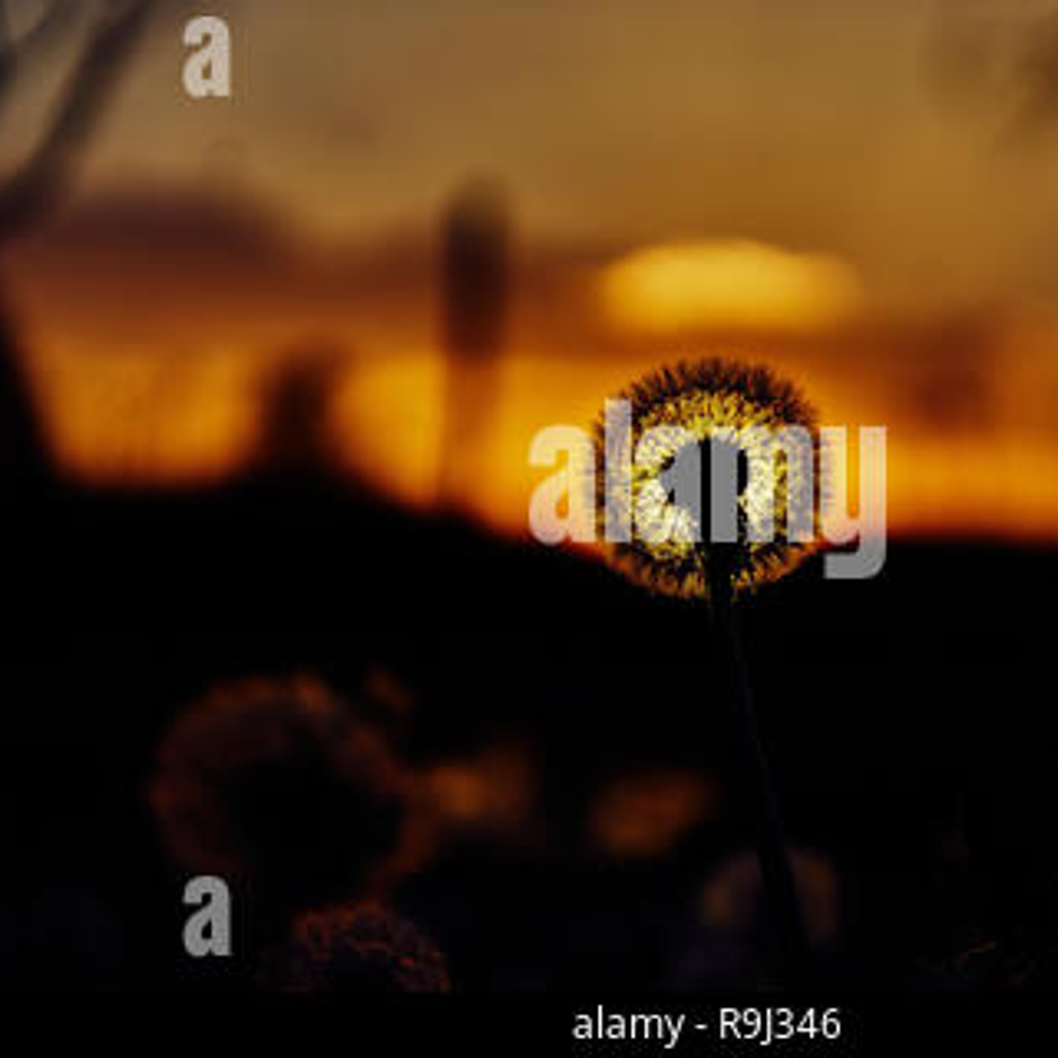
The width of the dandelion seed at x=695, y=444 is four centimetres.
The z-distance from the camera to the dandelion seed at x=695, y=444 is forty-one centimetres.
